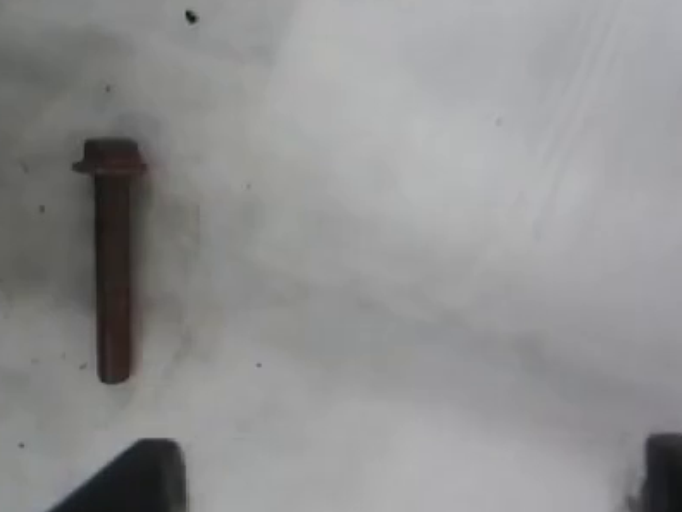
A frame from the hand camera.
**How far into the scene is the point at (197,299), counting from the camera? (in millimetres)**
Roughly 267 mm.

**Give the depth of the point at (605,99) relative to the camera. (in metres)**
Roughly 0.259 m.

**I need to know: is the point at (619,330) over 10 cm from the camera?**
Yep.

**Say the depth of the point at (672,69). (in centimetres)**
Roughly 25.7 cm.

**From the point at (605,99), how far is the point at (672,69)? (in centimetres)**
Roughly 2.3 cm.

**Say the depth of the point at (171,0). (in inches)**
Roughly 10.1 in.

